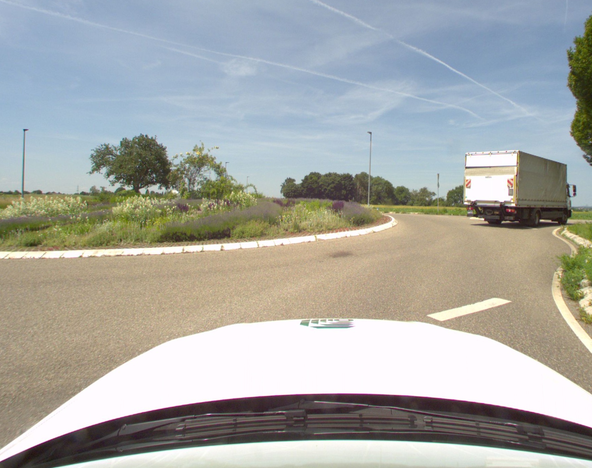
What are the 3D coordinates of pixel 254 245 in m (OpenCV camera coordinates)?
(-1.17, 0.30, 9.86)

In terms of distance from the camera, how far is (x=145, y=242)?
10218 millimetres

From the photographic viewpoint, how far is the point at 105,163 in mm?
53967

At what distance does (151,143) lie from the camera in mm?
56846

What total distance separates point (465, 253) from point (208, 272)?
6.36m

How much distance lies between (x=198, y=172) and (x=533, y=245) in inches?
702

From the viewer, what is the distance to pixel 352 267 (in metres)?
6.87

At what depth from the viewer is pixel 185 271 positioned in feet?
23.0

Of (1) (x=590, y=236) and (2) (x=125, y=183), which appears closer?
(1) (x=590, y=236)

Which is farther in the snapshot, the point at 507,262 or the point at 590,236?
the point at 590,236

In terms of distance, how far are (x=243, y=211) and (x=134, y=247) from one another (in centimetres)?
453

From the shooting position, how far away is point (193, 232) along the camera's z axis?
34.0 feet

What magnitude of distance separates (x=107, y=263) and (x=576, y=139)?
71.7 ft

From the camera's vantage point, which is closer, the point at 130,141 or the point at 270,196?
the point at 270,196

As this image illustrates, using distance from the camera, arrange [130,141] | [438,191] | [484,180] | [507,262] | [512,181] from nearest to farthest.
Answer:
[507,262] < [512,181] < [484,180] < [438,191] < [130,141]

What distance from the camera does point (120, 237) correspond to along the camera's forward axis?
10.6 meters

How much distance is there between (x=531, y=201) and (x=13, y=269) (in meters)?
19.1

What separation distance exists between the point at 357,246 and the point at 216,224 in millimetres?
4514

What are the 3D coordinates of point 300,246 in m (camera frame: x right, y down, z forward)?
(0.17, 0.34, 9.77)

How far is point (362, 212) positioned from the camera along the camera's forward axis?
14438 millimetres

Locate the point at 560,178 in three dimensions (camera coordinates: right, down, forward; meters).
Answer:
(14.89, -3.03, 17.05)

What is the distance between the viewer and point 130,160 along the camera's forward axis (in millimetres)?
54903

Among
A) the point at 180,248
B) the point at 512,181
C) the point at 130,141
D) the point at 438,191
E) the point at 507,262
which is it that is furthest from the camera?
the point at 130,141
